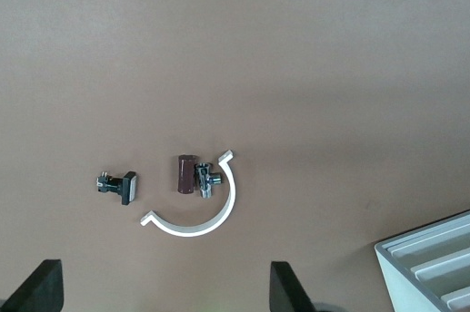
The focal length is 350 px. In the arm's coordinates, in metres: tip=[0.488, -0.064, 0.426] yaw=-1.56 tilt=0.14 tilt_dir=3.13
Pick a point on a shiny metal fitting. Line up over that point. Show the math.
Shiny metal fitting: at (205, 180)
Going straight down, the gripper lands at: (182, 126)
Error right in the image: about 0.036 m
Error up in the image: about -0.089 m
Image right, in the arm's axes = (cos(yaw), sin(yaw)) = (cos(-1.56), sin(-1.56)) = (0.011, -1.000)
Image up, in the arm's axes = (-sin(yaw), cos(yaw)) = (1.000, 0.011)
Move = error right * image right + error up * image up = 0.036 * (0.011, -1.000) + (-0.089) * (1.000, 0.011) = (-0.089, -0.037) m
Goal = tip + move = (0.488, -0.064) + (-0.089, -0.037) = (0.399, -0.101) m
Distance to move = sqrt((-0.089)^2 + (-0.037)^2) = 0.096 m
Lined up before the move (within 0.02 m)? 0.096 >= 0.02, so no
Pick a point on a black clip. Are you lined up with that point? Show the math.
Black clip: at (119, 186)
Going straight down, the gripper lands at: (182, 126)
Error right in the image: about -0.108 m
Error up in the image: about -0.097 m
Image right, in the arm's axes = (cos(yaw), sin(yaw)) = (cos(-1.56), sin(-1.56)) = (0.011, -1.000)
Image up, in the arm's axes = (-sin(yaw), cos(yaw)) = (1.000, 0.011)
Move = error right * image right + error up * image up = -0.108 * (0.011, -1.000) + (-0.097) * (1.000, 0.011) = (-0.098, 0.107) m
Goal = tip + move = (0.488, -0.064) + (-0.098, 0.107) = (0.390, 0.043) m
Distance to move = sqrt((-0.098)^2 + 0.107^2) = 0.145 m
Lined up (within 0.02 m)? 0.145 >= 0.02, so no
